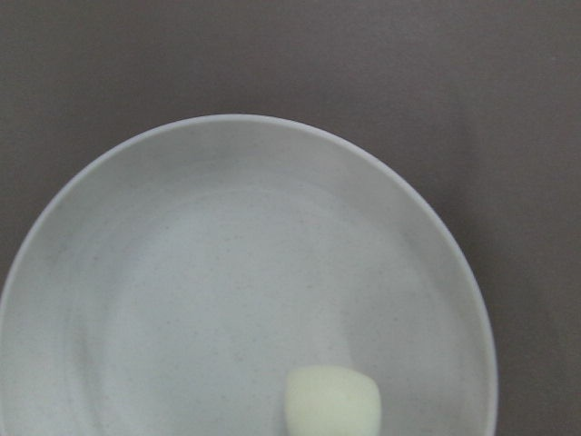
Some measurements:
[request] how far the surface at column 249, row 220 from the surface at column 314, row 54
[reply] Around 8.4 centimetres
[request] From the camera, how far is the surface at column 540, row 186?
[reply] Around 18.1 centimetres
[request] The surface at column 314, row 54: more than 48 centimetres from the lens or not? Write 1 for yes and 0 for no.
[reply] 0
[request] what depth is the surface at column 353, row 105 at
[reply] Around 19.4 centimetres
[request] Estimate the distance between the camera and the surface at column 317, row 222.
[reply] Around 18.7 centimetres
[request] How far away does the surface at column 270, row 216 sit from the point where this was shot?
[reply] Around 19.0 centimetres
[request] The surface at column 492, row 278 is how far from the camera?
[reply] Around 18.0 centimetres
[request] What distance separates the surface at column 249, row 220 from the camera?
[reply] Around 19.1 centimetres
